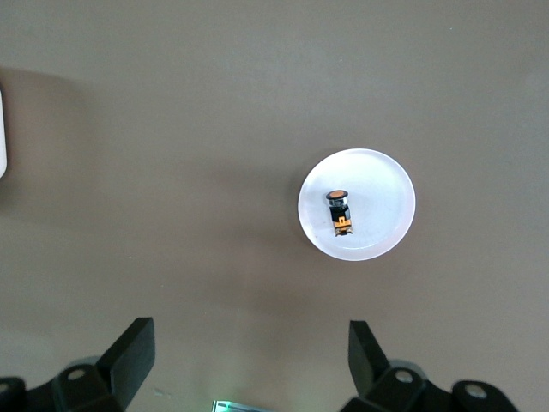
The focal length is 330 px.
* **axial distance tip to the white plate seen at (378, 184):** 37.7cm
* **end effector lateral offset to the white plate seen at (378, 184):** 17.8cm to the right
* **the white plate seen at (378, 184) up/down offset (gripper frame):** 5.2cm up
